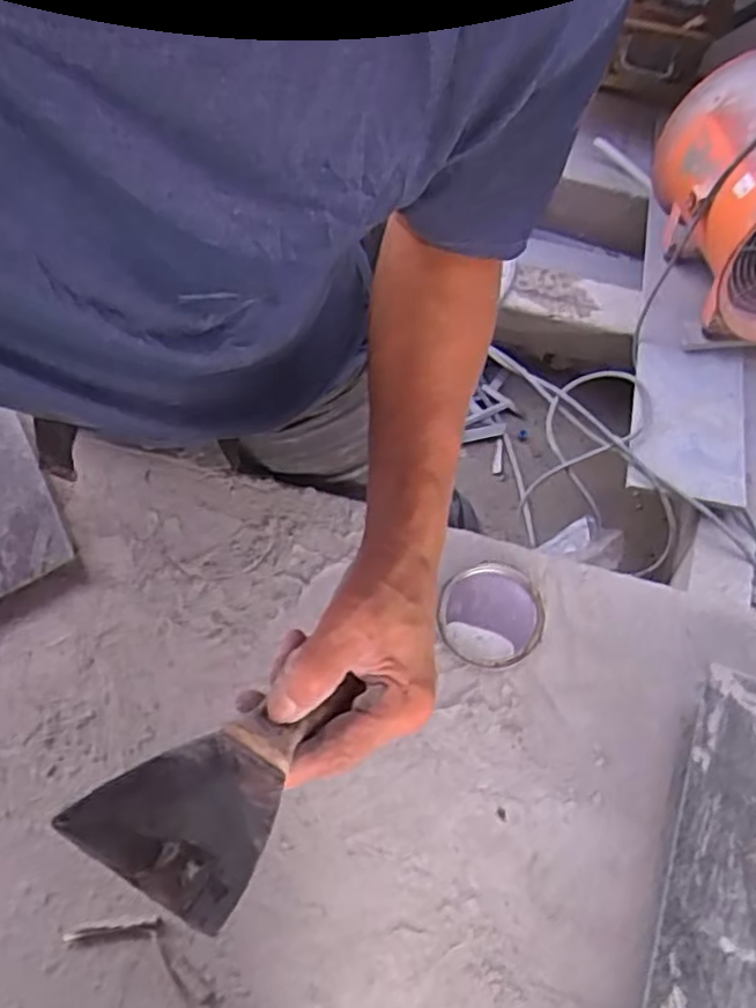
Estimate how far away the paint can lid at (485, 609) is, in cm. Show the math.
Edge pixels: (437, 615), (545, 615)
True size ~ 9.0 cm
Size in pixels = 545 - 437 = 108 px
Focal length ~ 740 px
Distance = focal length * true size / size in pixels = 740 * 9.0 / 108 = 61.7 cm
